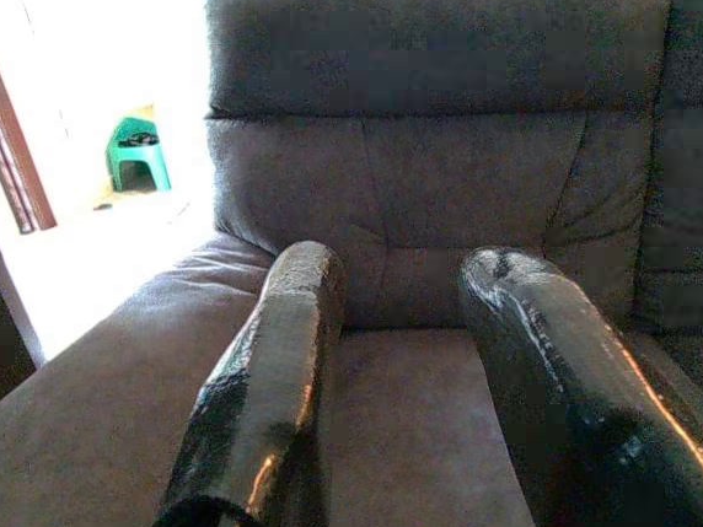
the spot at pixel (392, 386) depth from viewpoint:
63 cm
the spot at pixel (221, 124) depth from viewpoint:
78 cm
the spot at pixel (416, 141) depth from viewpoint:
72 cm
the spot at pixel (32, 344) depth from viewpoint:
111 cm
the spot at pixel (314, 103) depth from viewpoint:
73 cm
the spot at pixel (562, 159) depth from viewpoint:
70 cm
